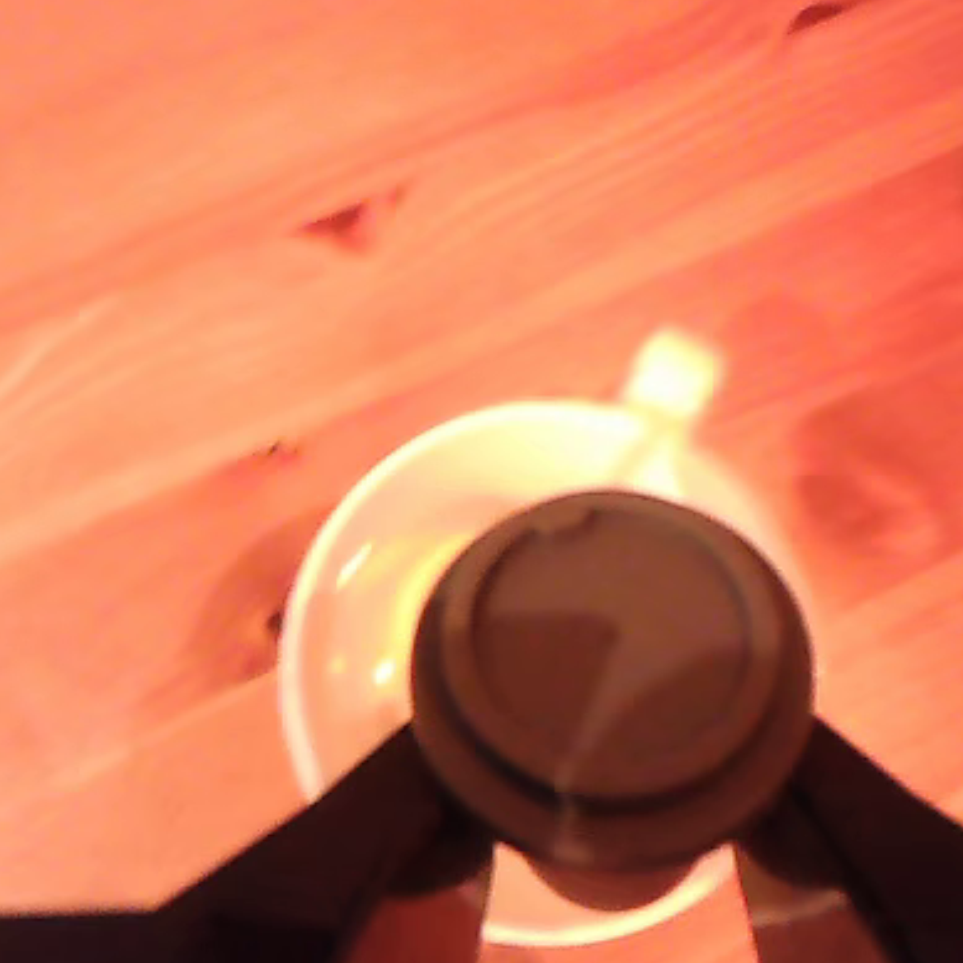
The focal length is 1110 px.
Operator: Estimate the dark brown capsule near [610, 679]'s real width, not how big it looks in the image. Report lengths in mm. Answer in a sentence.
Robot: The dark brown capsule near [610, 679] is approximately 34 mm in width.
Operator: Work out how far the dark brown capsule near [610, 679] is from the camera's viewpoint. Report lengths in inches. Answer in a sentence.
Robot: The depth of the dark brown capsule near [610, 679] is 3.7 in.
